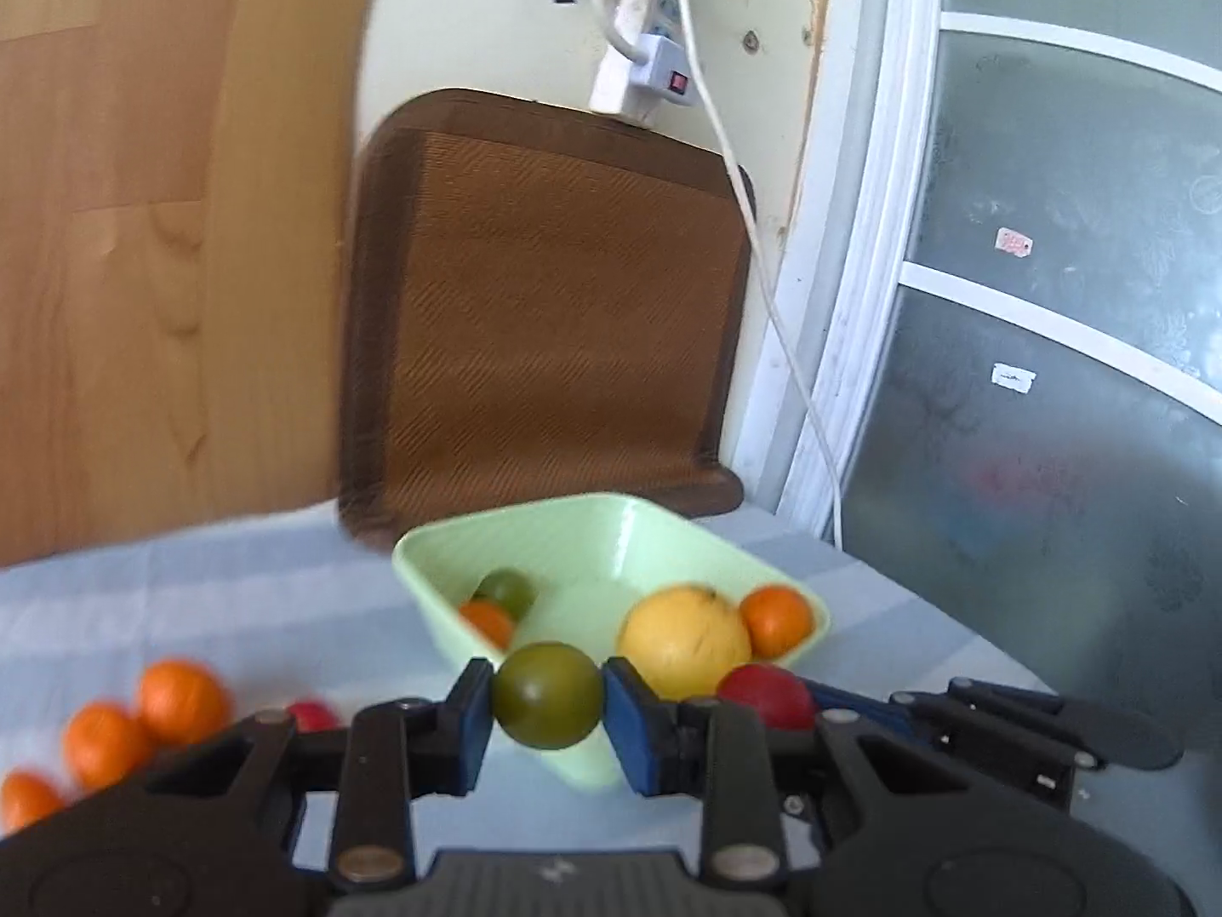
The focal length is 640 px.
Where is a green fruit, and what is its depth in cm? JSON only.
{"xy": [548, 687], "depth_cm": 14.4}
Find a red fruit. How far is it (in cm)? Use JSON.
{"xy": [321, 711], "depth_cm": 23.1}
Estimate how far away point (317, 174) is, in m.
0.332
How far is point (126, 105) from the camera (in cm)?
24.1
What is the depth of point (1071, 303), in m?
0.368
